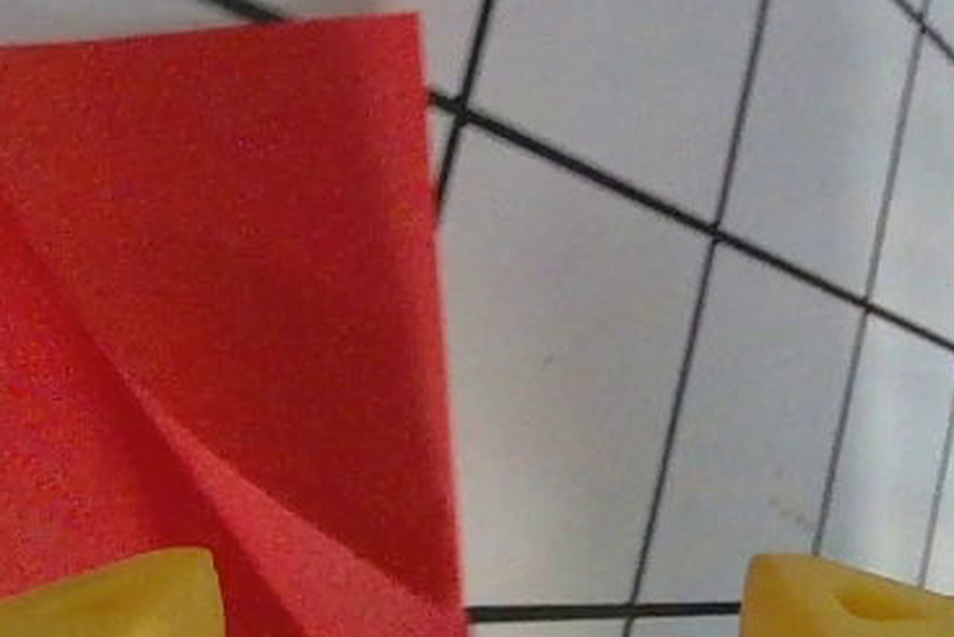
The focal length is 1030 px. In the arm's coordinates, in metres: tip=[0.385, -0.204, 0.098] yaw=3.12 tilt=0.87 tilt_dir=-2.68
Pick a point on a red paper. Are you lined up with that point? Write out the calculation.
Red paper: at (141, 258)
Where the gripper would land if it went straight down: (58, 419)
Gap right in the picture ≈ 0.014 m
Gap up in the picture ≈ 0.023 m
Picture right, in the arm's axes = (cos(yaw), sin(yaw)) = (cos(3.12), sin(3.12)) = (-1.000, 0.022)
Picture up, in the arm's axes = (-sin(yaw), cos(yaw)) = (-0.022, -1.000)
Move = gap right × picture right + gap up × picture up = 0.014 × (-1.000, 0.022) + 0.023 × (-0.022, -1.000) = (-0.015, -0.023) m
Target = tip + move = (0.385, -0.204) + (-0.015, -0.023) = (0.370, -0.227) m
Distance to move = √((-0.015)² + (-0.023)²) = 0.027 m
Lined up (within 0.02 m)? 0.027 ≥ 0.02, so no
